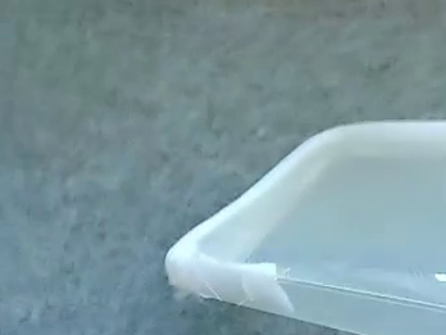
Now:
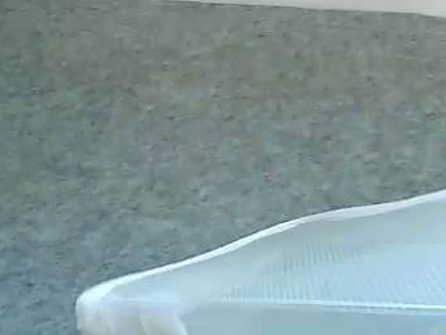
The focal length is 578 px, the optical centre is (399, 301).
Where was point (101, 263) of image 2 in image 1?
[168, 209]
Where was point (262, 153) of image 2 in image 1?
[318, 83]
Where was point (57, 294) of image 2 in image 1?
[130, 242]
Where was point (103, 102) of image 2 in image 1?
[153, 26]
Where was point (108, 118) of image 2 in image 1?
[160, 45]
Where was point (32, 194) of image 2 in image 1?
[94, 134]
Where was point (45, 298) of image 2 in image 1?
[119, 246]
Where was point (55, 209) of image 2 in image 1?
[118, 151]
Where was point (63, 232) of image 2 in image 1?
[128, 177]
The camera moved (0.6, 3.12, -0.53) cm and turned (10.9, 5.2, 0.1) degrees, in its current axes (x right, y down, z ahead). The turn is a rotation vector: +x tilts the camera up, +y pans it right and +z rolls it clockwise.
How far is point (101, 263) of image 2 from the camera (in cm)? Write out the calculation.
Same point in image 1: (168, 209)
Lens distortion: small
Without the rotation = (168, 209) rotated by (-10.9, -5.2, -0.1) degrees = (108, 319)
Disparity in y = 319 - 263 = 56 px
Pixels from centre = 319 - 301 = 18 px
Depth = (focal length · move down - pixels from centre · move ahead) / disparity = (578 · 3.12 - 18 · (-0.53)) / 56 = (1803.36 - (-9.54)) / 56 = 1812.9 / 56 = 32.4 cm
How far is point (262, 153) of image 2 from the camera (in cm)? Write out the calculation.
Same point in image 1: (318, 83)
Lens distortion: small
Without the rotation = (318, 83) rotated by (-10.9, -5.2, -0.1) degrees = (269, 199)
Disparity in y = 199 - 153 = 46 px
Pixels from centre = 199 - 301 = -102 px
Depth = (focal length · move down - pixels from centre · move ahead) / disparity = (578 · 3.12 - (-102) · (-0.53)) / 46 = (1803.36 - 54.06) / 46 = 1749.3 / 46 = 38.0 cm
